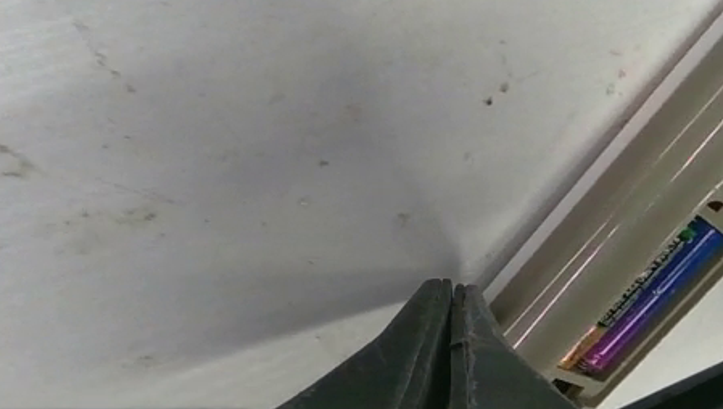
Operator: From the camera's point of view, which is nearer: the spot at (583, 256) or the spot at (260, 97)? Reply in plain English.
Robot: the spot at (260, 97)
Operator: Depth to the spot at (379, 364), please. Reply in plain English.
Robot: 9.7 centimetres from the camera.
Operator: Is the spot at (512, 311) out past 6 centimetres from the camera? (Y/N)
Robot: Y
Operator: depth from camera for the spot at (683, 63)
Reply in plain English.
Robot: It's about 13.3 centimetres away.
